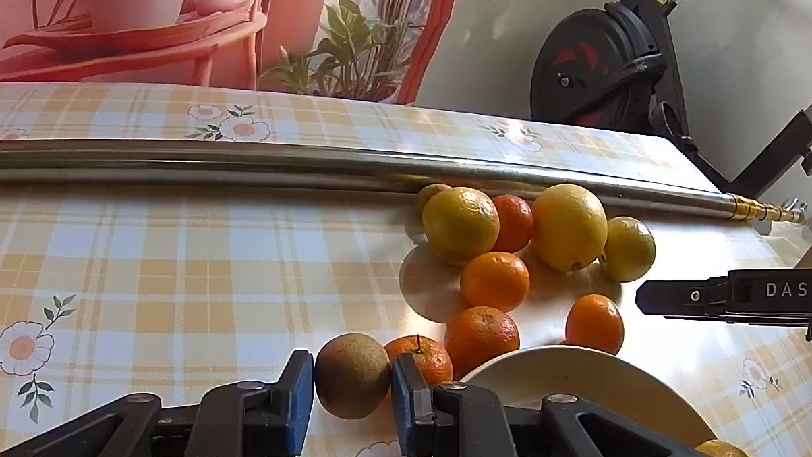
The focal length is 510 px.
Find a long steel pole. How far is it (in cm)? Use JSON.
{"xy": [177, 163], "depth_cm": 28.7}
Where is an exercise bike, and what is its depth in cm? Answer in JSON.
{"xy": [607, 65], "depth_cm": 112.6}
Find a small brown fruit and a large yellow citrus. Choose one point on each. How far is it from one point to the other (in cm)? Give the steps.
Small brown fruit: at (353, 364), depth ≈ 14.0 cm
Large yellow citrus: at (458, 217), depth ≈ 28.0 cm
Gap across the image ≈ 7.8 cm
Depth gap = 28.0 − 14.0 = 14.0 cm
Total distance = √(gap across the image² + depth gap²) = √(7.8² + 14.0²) = 16.0 cm
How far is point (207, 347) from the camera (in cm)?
22.5
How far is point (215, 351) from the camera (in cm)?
22.4
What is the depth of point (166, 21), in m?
0.543
